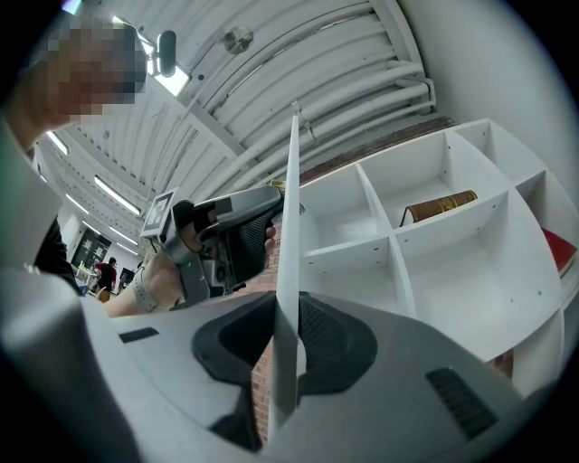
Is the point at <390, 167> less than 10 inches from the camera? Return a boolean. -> False
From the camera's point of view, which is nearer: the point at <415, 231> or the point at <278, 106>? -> The point at <415, 231>
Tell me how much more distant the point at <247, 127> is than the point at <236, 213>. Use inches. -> 41.8 inches
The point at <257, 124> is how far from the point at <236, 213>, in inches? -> 58.5 inches
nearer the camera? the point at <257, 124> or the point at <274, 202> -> The point at <274, 202>
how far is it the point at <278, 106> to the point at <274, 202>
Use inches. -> 55.8 inches
